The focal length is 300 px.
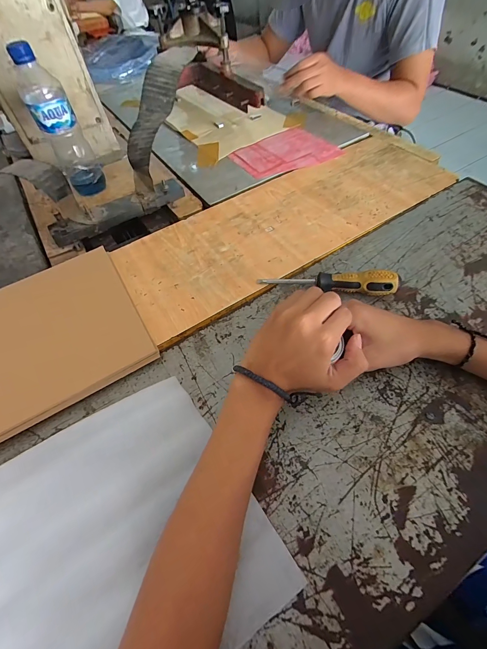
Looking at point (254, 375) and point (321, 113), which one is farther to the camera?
point (321, 113)

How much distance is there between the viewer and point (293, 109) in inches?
29.94

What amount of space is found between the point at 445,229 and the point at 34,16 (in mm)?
762

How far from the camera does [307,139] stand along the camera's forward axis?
65.8 cm

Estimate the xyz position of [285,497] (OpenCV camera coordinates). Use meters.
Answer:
(0.041, 0.167, 0.292)

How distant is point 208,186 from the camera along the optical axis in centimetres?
59.0

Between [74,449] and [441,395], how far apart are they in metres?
0.385

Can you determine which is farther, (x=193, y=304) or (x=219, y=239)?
(x=219, y=239)

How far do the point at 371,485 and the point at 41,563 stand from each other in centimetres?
29.6

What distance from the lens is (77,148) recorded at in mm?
544

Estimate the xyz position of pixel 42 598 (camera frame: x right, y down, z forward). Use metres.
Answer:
(-0.160, 0.219, 0.242)

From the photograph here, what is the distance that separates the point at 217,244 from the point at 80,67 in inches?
18.24

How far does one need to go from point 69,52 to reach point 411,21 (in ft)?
2.535

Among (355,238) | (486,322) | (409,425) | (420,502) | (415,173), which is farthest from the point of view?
(415,173)

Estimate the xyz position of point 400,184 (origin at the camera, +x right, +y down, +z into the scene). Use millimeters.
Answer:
(281, -251, 542)

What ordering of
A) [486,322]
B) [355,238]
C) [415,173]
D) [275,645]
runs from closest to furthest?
[275,645] → [486,322] → [355,238] → [415,173]

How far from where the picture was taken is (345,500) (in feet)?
0.941

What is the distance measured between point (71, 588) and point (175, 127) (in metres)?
0.853

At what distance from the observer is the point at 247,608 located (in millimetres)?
249

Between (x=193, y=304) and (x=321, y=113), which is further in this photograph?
(x=321, y=113)

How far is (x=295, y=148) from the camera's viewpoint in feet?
2.094

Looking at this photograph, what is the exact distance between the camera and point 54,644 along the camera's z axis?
23.2cm

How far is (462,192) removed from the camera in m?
0.513
